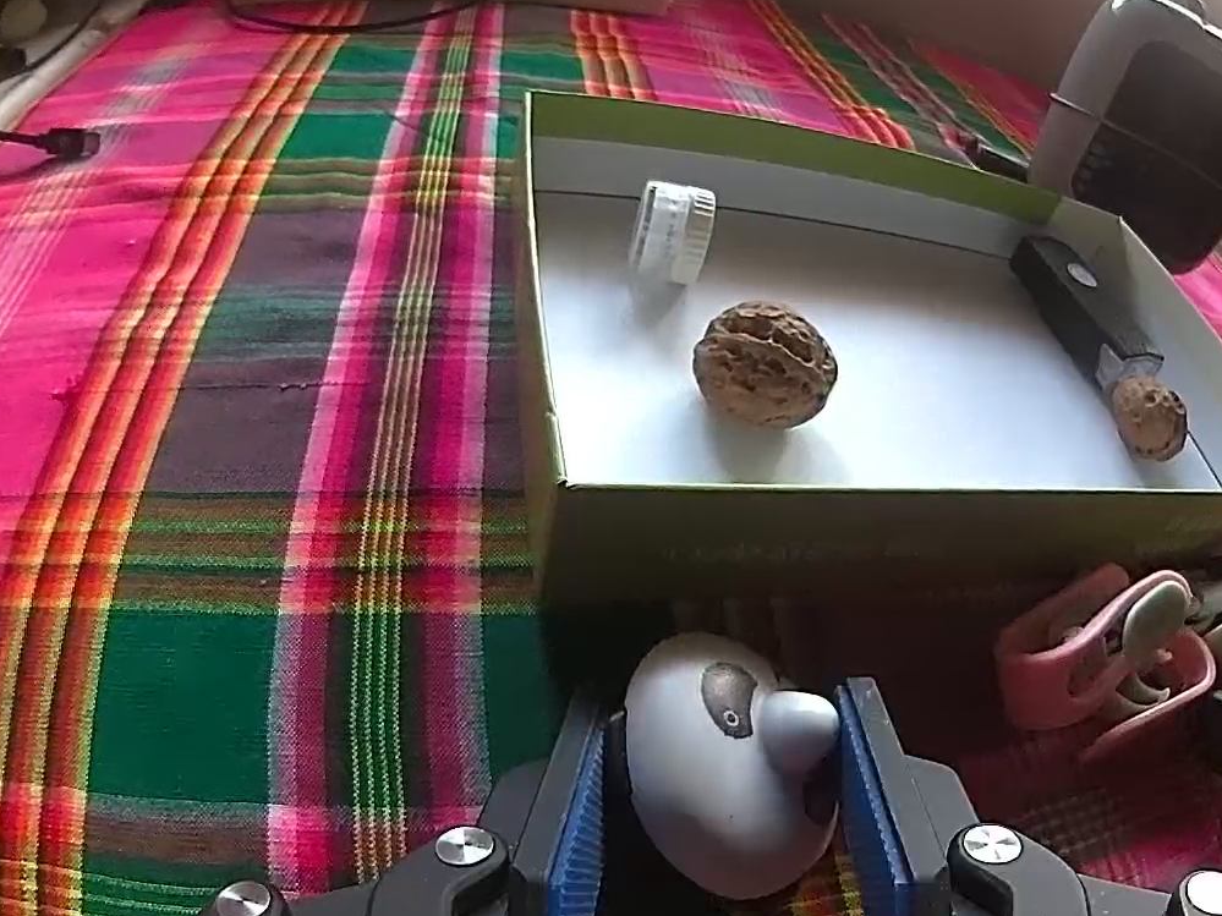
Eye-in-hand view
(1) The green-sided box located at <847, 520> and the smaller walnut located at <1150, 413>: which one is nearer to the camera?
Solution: Looks like the green-sided box.
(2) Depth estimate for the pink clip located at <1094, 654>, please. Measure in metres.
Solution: Estimated at 0.135 metres.
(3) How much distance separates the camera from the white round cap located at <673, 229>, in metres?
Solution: It's 0.181 metres away.
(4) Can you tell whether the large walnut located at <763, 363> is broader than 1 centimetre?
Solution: yes
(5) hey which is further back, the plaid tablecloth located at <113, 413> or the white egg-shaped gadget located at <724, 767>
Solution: The plaid tablecloth, by depth.
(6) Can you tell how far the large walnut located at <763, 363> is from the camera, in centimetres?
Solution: Looks like 15.6 centimetres.
